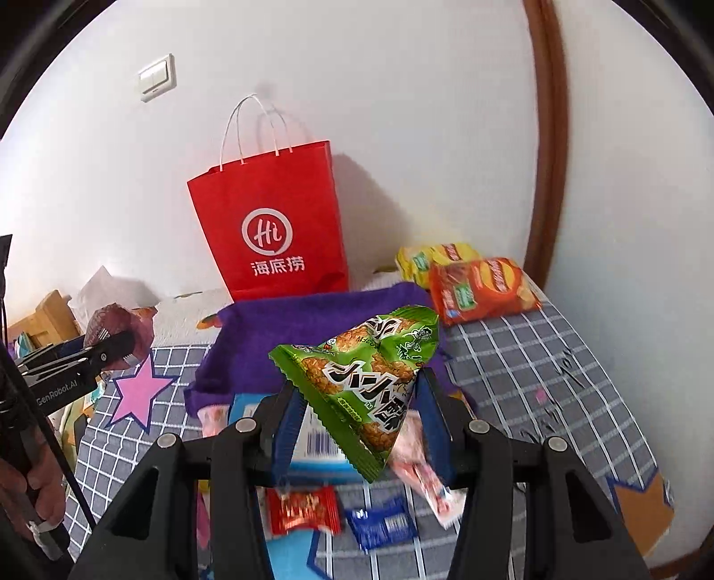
**If I'm looking through this camera, how far away is the surface at (307, 369)?
a. 10.3 centimeters b. 27.7 centimeters c. 6.3 centimeters d. 16.9 centimeters**
a.

**Distance, the green rice-cracker packet at (366, 379) to the grey checked bedspread at (558, 366)?
a. 36.9 centimeters b. 19.2 centimeters c. 70.9 centimeters**
a.

**What's the camera depth reading for the green rice-cracker packet at (366, 379)?
a. 7.5 centimeters b. 10.6 centimeters**
b.

**Guess how far the grey checked bedspread at (558, 366) is from the lens.
a. 32.5 centimeters b. 53.8 centimeters**
a.

**For the log: distance between the surface at (155, 375) and the red bag at (272, 223)?
a. 60.4 centimeters b. 34.5 centimeters**
b.

**Tell me how far into the scene the red bag at (272, 223) sits, measured from the camera.
a. 62.8 centimeters b. 39.6 centimeters**
b.

**Let me know the depth of the surface at (155, 375).
a. 57.9 centimeters b. 37.7 centimeters c. 24.5 centimeters**
b.

**Say the depth of the surface at (359, 439).
a. 10.4 centimeters b. 5.7 centimeters c. 19.0 centimeters**
a.

